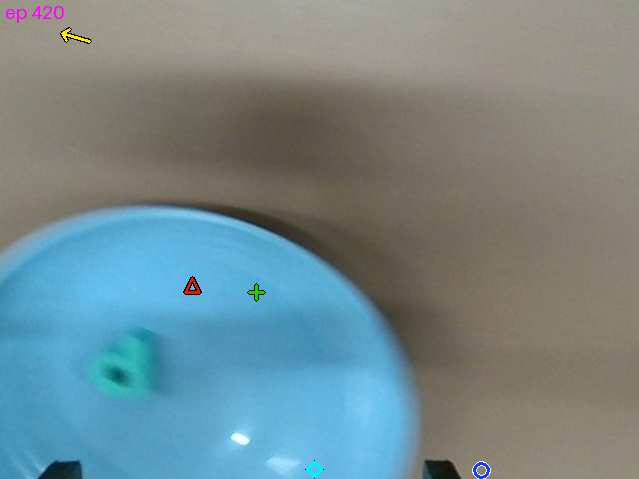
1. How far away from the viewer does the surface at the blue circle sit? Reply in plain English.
The camera is 28.7 cm from the surface at the blue circle.
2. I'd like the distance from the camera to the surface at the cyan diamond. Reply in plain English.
Roughly 27.4 cm.
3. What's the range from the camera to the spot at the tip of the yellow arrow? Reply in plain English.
It's about 20.9 cm away.
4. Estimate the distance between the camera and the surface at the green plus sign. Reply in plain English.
The camera is 24.2 cm from the surface at the green plus sign.
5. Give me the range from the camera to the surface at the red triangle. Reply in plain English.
Looks like 24.2 cm.
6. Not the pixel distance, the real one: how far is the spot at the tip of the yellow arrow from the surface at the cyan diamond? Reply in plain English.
21.5 cm
